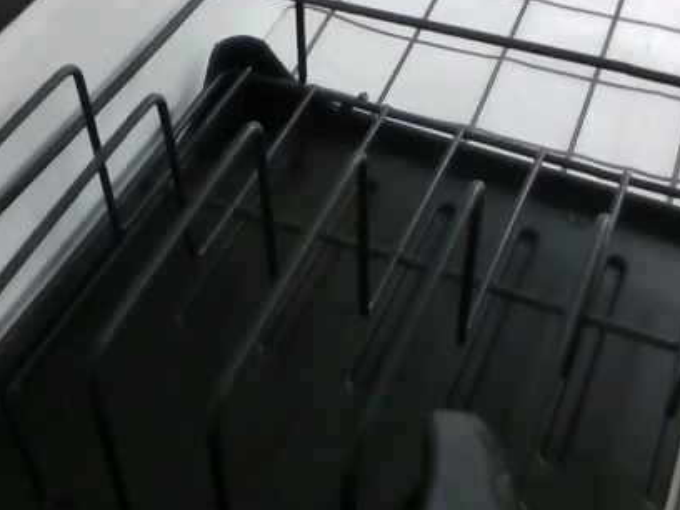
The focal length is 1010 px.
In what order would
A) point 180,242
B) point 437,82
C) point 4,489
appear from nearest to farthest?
point 4,489 → point 180,242 → point 437,82

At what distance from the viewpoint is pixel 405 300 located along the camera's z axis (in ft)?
1.20

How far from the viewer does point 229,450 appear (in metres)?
0.32

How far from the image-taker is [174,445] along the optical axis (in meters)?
0.32

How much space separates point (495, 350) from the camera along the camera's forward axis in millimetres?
350

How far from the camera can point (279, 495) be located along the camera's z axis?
0.31 metres

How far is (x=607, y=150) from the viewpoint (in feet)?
1.42

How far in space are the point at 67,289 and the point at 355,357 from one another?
10.6cm

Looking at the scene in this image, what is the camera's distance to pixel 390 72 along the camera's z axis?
46.2 cm

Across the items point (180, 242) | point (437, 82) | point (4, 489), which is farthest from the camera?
point (437, 82)

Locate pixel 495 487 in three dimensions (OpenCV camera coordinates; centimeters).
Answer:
(1.4, 2.1, 9.5)

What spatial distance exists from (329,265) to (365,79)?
0.391 feet

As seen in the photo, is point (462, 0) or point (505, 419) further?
point (462, 0)

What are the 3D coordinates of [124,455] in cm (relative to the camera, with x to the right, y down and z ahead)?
(-6.8, 6.3, 31.8)

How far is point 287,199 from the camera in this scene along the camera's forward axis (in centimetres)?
39.8

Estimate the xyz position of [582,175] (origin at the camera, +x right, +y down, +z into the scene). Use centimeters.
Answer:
(9.7, -3.2, 41.4)

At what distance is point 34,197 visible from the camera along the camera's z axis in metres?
0.34

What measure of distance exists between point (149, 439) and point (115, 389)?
0.075ft

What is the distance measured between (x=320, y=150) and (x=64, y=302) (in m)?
0.12

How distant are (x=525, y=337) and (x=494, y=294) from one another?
2.2 centimetres

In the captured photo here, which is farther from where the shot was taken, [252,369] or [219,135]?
[219,135]

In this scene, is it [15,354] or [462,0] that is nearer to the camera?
[15,354]

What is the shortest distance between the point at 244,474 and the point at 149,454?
0.102 ft
